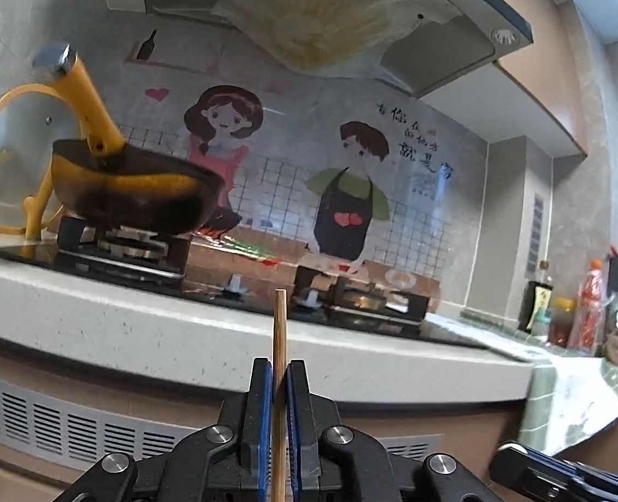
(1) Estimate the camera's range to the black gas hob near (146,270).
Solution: approximately 435 mm
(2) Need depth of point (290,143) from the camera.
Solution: approximately 864 mm
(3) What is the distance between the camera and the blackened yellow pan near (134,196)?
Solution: approximately 388 mm
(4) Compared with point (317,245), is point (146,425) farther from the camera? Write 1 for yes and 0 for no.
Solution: 0
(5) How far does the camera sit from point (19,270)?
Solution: approximately 203 mm
